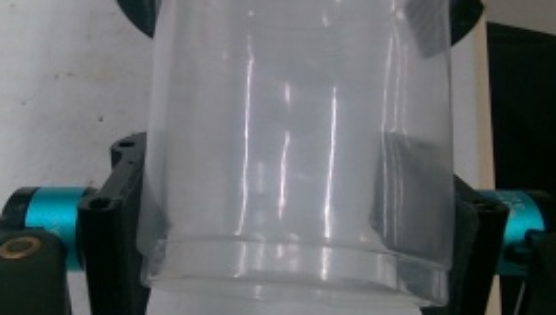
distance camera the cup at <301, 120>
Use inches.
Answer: 3.0 in
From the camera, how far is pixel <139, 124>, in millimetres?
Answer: 210 mm
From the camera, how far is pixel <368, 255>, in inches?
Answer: 2.9 in
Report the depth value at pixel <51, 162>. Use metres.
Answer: 0.201 m
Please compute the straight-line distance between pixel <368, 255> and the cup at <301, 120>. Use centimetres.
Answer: 2.4 cm
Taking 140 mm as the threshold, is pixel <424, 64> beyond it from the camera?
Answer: No
